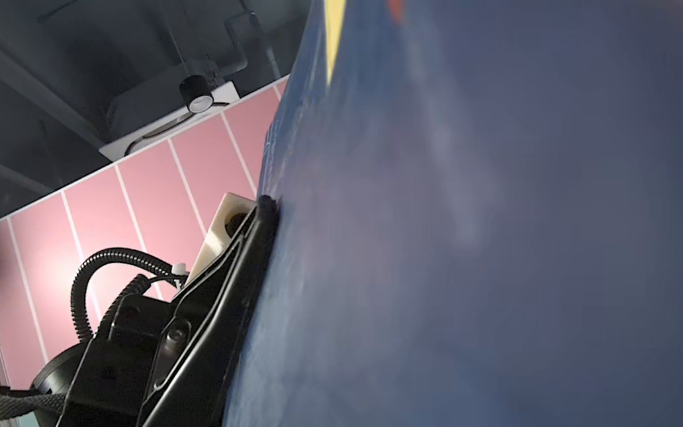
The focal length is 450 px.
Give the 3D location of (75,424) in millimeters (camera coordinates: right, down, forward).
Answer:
(-89, 66, 138)

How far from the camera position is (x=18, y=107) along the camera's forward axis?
108.47 inches

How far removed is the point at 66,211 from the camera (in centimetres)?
73.4

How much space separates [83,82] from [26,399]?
3.199 metres

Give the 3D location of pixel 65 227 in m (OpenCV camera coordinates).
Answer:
(-0.485, 0.022, 0.726)

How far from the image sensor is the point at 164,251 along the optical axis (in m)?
0.719

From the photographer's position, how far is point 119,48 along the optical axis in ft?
9.764

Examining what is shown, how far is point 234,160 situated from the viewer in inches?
29.96

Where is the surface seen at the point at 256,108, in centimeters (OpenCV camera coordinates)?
(-15.7, -17.7, 78.6)

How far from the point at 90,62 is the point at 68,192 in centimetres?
269.4

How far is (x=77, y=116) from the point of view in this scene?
8.587ft

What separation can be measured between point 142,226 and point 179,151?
0.138m

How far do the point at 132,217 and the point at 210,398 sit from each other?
68.7cm

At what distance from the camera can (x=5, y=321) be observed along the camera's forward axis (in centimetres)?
68.7

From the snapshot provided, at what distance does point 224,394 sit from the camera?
0.131 m

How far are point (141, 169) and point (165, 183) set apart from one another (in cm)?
5.2

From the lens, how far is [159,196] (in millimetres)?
743
